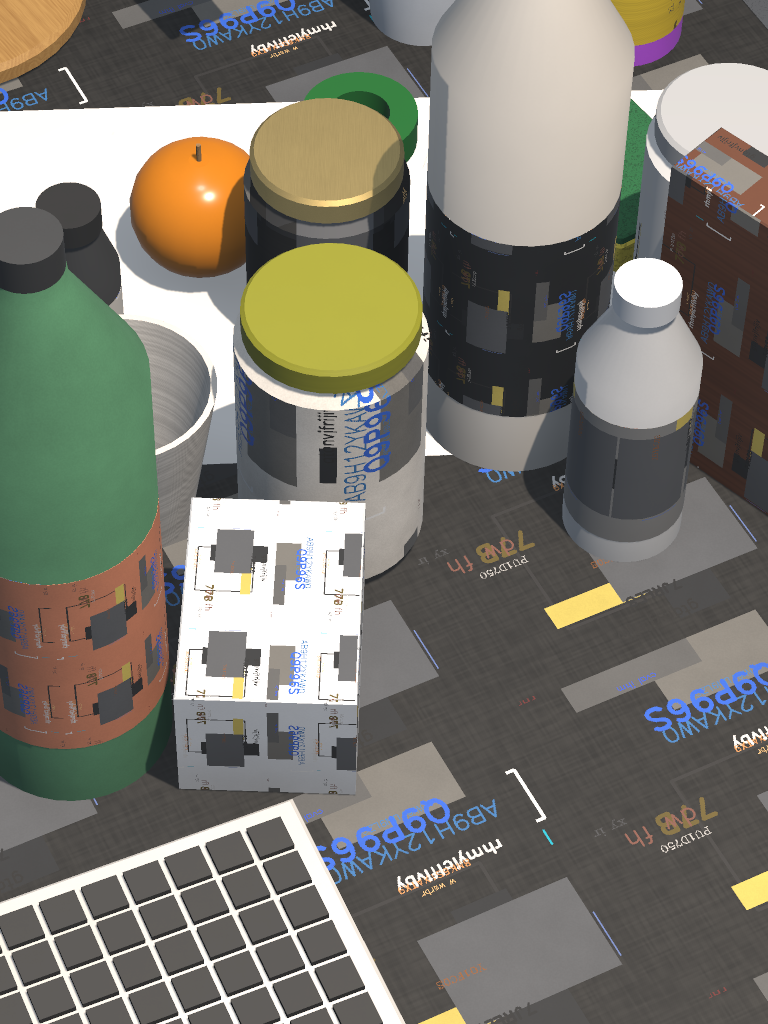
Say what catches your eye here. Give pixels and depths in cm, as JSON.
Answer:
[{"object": "bottle", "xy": [75, 531], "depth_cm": 124.0}, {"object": "box", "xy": [270, 646], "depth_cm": 135.2}]

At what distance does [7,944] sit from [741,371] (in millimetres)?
424

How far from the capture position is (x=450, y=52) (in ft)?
4.388

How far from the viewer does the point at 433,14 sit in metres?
1.676

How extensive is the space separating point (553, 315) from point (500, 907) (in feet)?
0.891

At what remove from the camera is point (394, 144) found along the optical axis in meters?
1.482

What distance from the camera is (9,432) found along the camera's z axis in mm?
1199

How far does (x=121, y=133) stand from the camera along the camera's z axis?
1.650 metres

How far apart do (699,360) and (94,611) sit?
30.4 centimetres

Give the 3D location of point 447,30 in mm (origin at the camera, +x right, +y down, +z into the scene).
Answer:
(27, -206, 1343)

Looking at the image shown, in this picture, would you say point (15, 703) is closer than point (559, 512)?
Yes

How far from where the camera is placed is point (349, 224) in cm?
147.0

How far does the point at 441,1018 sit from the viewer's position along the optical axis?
1.316 meters

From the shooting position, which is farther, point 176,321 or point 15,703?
point 176,321

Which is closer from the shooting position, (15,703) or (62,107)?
(15,703)

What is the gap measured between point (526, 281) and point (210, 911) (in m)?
0.315

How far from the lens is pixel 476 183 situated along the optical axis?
1366mm

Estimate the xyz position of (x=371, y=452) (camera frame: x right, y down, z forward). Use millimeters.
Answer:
(-6, -26, 1387)
